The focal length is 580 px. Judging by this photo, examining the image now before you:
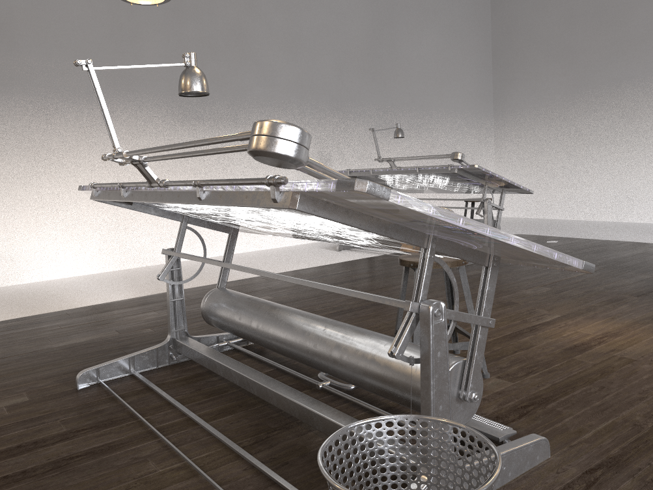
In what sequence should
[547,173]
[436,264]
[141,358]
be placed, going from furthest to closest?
[547,173] → [141,358] → [436,264]

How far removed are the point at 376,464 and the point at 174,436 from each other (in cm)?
106

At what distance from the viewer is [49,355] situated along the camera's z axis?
3160mm

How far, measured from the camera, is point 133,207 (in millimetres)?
2664

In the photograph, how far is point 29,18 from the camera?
17.4 feet

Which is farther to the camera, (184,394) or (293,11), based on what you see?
(293,11)

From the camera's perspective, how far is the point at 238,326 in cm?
259

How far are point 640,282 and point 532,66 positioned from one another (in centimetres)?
561

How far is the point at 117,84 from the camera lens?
5.83 m

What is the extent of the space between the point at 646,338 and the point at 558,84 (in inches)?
259

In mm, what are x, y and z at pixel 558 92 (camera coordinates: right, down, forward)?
(3499, -2292, 8555)

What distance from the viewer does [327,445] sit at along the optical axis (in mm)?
1207

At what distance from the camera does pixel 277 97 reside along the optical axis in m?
6.98

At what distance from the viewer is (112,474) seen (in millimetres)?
1874

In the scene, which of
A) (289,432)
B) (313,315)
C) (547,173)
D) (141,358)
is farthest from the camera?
(547,173)

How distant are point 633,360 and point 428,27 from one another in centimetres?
693

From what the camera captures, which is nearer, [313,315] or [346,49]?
[313,315]

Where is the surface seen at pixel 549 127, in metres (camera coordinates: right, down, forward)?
(3.42, -1.80, 8.76)

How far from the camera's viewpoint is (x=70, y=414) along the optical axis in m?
2.36

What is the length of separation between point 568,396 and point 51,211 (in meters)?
4.95

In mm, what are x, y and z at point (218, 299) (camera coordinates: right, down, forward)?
(-520, 259, 2792)

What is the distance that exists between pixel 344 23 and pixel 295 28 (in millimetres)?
797

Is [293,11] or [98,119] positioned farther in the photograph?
[293,11]
